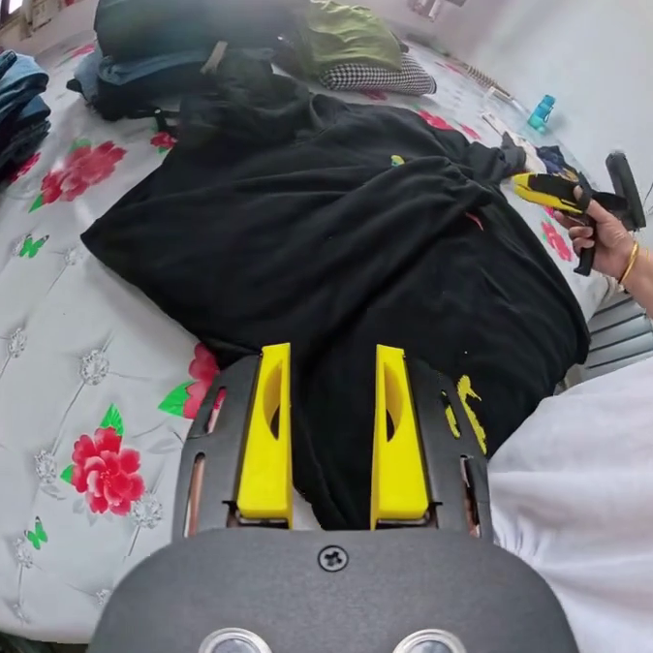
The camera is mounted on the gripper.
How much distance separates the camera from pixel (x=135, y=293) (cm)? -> 24.1 cm
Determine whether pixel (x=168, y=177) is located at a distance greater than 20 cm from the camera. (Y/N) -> Y
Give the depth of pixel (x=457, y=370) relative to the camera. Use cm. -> 27.7 cm
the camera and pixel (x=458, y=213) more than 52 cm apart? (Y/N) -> N
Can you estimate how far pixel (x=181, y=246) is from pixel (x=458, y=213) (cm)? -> 35.4 cm
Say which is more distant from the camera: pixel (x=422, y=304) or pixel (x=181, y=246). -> pixel (x=422, y=304)
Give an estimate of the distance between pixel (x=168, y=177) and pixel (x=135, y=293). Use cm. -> 15.2 cm
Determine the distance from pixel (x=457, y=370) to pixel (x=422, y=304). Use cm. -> 8.3 cm
